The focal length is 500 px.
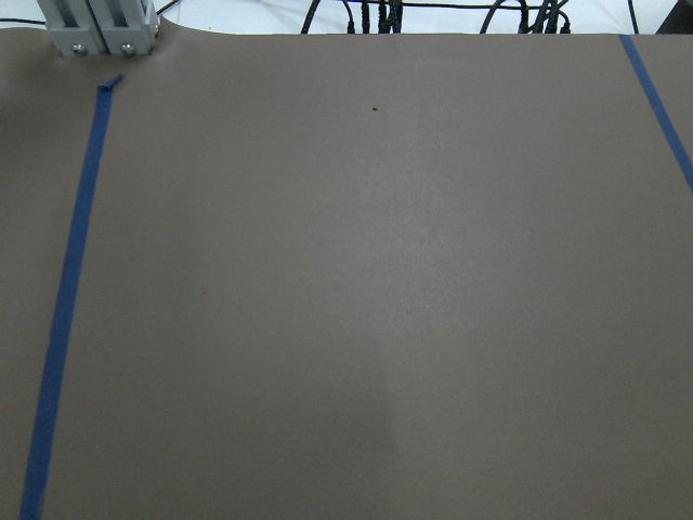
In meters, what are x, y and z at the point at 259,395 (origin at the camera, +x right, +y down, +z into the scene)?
(-0.045, 0.070, 0.255)

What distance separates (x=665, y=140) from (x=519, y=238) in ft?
0.496

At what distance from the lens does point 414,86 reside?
370mm

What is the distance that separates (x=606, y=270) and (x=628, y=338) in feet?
0.143

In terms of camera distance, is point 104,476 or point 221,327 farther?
point 221,327

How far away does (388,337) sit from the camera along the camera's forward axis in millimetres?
275

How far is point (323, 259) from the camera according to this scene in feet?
0.968

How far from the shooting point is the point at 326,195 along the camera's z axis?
0.317 meters

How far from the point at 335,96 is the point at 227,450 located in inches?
9.60

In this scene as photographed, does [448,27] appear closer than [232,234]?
No

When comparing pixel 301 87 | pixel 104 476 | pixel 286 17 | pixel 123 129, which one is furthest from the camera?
pixel 286 17

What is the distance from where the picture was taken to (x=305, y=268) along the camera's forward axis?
0.956ft

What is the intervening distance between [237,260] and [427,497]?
161 millimetres

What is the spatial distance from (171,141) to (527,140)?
243 millimetres

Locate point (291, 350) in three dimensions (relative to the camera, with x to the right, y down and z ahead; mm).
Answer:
(-30, 49, 268)

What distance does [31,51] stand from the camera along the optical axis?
1.171 feet

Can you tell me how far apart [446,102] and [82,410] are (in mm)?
300

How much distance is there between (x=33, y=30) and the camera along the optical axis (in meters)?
0.364

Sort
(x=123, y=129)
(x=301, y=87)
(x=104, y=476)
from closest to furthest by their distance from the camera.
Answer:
(x=104, y=476) → (x=123, y=129) → (x=301, y=87)

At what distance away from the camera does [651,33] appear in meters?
0.583

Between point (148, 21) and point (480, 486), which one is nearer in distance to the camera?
point (480, 486)

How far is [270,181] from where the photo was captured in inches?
12.57

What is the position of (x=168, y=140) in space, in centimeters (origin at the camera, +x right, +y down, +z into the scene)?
(-11.8, -7.8, 32.9)
